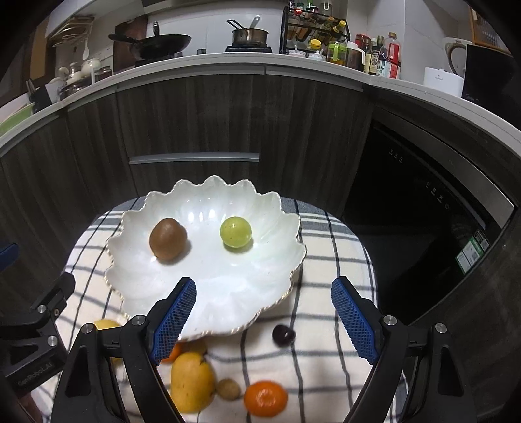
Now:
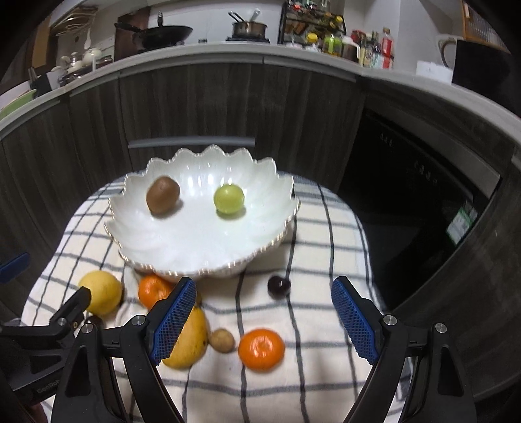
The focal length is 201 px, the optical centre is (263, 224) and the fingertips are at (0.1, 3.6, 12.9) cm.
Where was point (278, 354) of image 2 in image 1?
[281, 405]
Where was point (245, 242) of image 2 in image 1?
[250, 288]
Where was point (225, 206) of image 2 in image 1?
[232, 240]
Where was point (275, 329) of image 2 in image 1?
[279, 380]
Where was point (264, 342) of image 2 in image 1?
[268, 395]
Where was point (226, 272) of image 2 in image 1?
[231, 332]
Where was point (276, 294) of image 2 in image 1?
[281, 344]
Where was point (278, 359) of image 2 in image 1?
[281, 408]
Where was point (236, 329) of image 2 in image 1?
[242, 378]
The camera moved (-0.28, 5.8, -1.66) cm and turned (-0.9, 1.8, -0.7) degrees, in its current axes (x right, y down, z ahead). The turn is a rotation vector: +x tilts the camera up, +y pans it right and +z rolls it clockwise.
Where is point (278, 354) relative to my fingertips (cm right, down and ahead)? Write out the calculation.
In image 1: (281, 405)
Lens distortion: too large to triangulate
Depth by eye: about 15.8 cm
Right of the camera: about 1.4 cm
Down from the camera: about 12.2 cm
From the fingertips = (right, down, depth) - fingertips = (1.4, 12.2, 15.8) - (0.1, 3.6, 12.9) = (1.3, 8.6, 2.9) cm
Would the fingertips close on that exact spot? no
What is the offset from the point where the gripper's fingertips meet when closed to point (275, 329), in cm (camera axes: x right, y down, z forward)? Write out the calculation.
In image 1: (279, 380)
Lens distortion: too large to triangulate
Depth by eye: about 20.6 cm
Right of the camera: about 1.4 cm
Down from the camera: about 12.0 cm
From the fingertips = (right, down, depth) - fingertips = (1.4, 12.0, 20.6) - (0.1, 3.6, 12.9) = (1.3, 8.4, 7.7) cm
Would the fingertips close on that exact spot? no
